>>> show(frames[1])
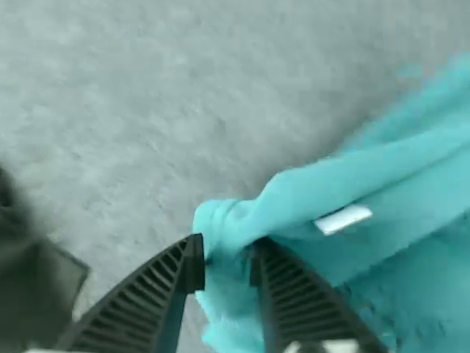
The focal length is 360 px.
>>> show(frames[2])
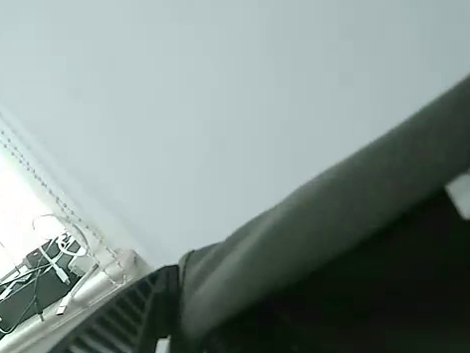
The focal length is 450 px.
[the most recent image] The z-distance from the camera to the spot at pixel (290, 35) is 52.1 cm.
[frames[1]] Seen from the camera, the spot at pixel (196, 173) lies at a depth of 23.1 cm.
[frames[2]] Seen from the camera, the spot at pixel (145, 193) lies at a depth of 62.5 cm.
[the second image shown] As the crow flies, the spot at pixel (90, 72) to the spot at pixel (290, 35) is 25.4 cm.
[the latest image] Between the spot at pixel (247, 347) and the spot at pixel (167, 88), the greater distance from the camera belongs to the spot at pixel (167, 88).
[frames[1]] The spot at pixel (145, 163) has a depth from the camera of 24.3 cm.
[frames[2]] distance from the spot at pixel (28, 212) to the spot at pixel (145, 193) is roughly 36.2 cm
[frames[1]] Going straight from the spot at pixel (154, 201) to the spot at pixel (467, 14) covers 22.1 cm.
